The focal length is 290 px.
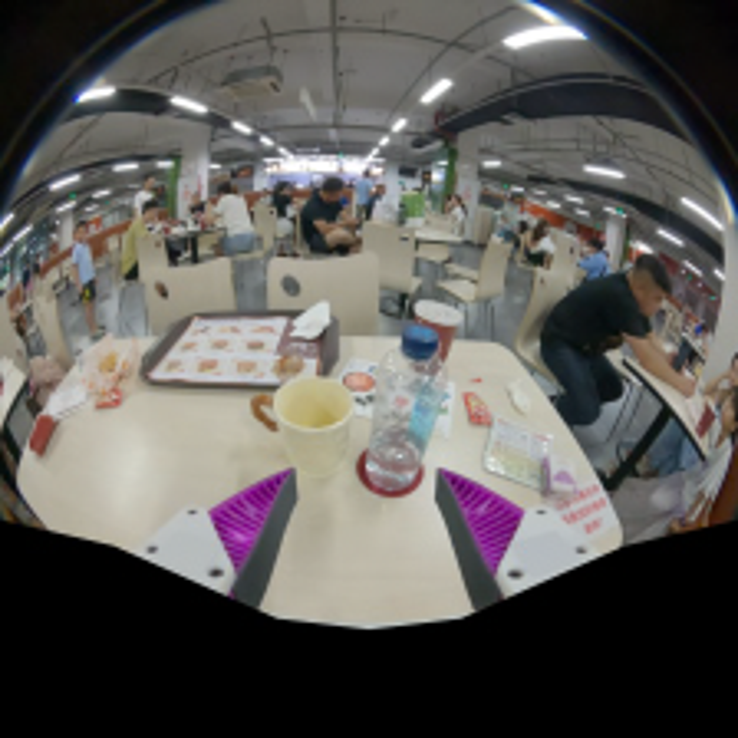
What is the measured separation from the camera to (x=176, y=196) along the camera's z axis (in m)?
4.499

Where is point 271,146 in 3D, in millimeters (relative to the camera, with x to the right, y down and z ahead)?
(-2433, -5424, 5145)

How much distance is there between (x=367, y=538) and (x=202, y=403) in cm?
34.1

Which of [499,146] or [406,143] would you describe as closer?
[499,146]

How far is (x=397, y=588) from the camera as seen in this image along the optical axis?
0.754 feet

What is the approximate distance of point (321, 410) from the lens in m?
0.365

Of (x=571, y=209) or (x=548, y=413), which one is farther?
(x=571, y=209)

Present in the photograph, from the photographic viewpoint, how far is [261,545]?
8.1 cm

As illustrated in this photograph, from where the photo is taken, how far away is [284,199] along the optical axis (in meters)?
3.191

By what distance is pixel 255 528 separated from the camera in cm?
8.9

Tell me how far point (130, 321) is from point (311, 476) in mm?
3262

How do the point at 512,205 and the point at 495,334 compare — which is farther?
the point at 512,205

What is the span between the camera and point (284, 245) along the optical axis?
343.4 centimetres

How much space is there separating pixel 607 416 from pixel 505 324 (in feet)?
4.777

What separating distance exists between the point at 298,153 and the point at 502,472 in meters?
7.686

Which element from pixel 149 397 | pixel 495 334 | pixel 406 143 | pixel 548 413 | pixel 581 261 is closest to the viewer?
pixel 149 397

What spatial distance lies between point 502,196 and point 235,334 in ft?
25.435

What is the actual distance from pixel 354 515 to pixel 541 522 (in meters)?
0.265

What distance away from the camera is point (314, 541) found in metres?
0.270

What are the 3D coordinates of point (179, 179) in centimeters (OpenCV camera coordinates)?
(-438.4, -430.5, 430.2)

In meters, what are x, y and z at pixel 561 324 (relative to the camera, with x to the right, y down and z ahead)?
(0.866, -0.195, 1.086)

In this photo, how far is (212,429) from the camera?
381 mm

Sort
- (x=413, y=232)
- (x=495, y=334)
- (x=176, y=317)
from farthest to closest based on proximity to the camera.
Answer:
(x=495, y=334) → (x=413, y=232) → (x=176, y=317)
